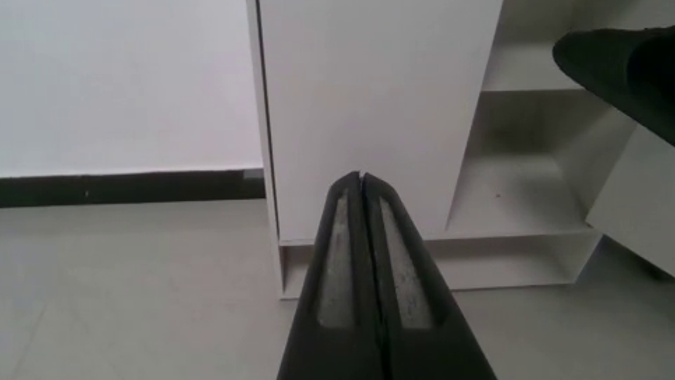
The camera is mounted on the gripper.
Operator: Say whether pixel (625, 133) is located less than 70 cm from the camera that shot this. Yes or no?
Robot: yes
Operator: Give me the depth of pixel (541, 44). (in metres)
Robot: ~0.577 m
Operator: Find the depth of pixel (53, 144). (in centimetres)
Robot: ~66.8 cm
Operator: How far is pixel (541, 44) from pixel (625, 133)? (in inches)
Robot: ~5.9 in
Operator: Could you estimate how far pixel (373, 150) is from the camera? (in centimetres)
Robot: ~47.1 cm
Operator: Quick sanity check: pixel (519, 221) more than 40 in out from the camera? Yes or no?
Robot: no
